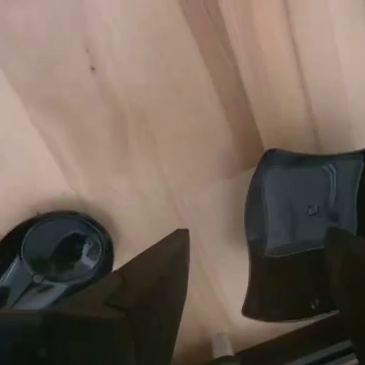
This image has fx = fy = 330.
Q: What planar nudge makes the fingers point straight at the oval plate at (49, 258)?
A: Needs 9.7 cm to the left and 3.2 cm down to point at the oval plate at (49, 258).
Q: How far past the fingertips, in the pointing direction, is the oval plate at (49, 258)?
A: Estimated 3.8 cm.
